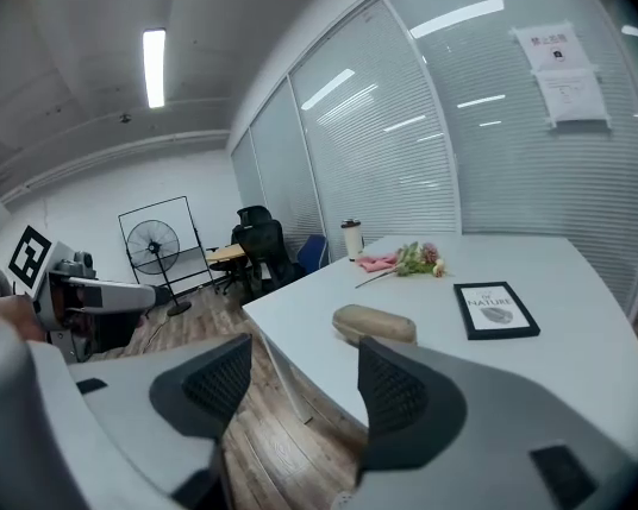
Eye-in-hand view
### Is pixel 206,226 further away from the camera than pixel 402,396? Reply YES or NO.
YES

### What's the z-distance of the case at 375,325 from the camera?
The depth is 0.30 m.

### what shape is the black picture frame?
It's rectangular.

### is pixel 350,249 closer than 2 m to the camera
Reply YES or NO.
YES

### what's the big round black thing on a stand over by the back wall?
It's a pedestal fan.

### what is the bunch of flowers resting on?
the white table

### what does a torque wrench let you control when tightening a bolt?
how much torque is applied

